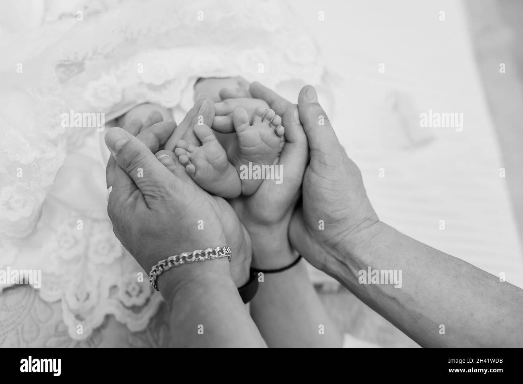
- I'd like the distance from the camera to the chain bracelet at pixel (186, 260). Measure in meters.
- 0.469 meters
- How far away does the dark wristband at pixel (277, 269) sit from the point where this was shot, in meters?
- 0.601 meters
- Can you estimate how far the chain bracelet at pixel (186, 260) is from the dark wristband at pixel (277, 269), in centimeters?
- 15.2 centimeters
